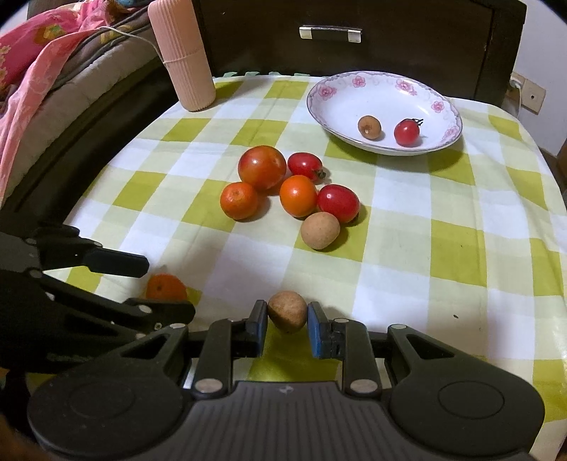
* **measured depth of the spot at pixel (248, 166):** 22.0 centimetres
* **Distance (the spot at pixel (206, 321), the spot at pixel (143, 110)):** 38.7 centimetres
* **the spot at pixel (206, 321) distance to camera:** 18.6 centimetres
